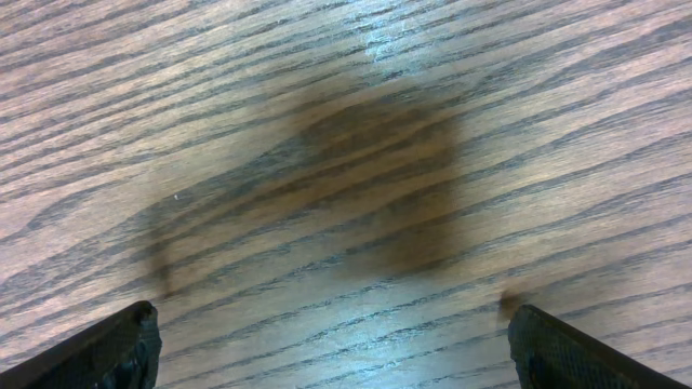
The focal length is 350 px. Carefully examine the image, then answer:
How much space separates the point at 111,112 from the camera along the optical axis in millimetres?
97

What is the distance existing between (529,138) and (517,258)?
0.034 meters

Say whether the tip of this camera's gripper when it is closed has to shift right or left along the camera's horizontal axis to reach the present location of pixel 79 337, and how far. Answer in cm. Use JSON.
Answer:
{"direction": "left", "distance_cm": 5.4}

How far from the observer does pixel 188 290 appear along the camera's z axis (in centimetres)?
10.8

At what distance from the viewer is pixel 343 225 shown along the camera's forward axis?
10.0 centimetres

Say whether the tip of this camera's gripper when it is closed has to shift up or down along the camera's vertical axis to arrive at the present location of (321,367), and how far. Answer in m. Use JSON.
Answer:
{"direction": "down", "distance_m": 0.021}

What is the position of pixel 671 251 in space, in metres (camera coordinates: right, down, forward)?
(0.092, 0.016, 0.097)

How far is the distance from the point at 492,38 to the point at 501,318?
0.079 m

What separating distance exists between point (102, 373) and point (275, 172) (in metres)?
0.060

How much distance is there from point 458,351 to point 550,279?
0.114 ft

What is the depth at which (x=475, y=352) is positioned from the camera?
0.107 metres

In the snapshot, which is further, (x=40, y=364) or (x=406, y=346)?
(x=406, y=346)

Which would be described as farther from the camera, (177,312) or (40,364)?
(177,312)

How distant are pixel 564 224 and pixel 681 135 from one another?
0.117 ft

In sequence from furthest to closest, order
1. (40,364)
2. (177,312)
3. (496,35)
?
(177,312)
(496,35)
(40,364)

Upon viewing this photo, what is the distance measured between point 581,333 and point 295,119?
0.084 m

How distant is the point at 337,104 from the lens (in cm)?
9.3

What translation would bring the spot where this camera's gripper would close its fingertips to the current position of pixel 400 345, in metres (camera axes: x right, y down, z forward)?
(0.018, 0.012, 0.013)

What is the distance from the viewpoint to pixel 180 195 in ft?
0.332

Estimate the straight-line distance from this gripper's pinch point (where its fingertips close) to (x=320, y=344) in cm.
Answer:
2.0

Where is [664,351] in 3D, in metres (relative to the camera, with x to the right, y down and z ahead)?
(0.095, 0.047, 0.103)

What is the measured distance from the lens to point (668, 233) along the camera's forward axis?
0.314 ft

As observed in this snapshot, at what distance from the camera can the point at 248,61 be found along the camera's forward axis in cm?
9.2

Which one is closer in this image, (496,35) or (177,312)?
(496,35)

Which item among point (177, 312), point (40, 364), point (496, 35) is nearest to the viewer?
point (40, 364)

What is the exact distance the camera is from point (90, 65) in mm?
95

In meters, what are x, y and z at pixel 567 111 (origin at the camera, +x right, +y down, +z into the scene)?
(0.058, -0.021, 0.091)
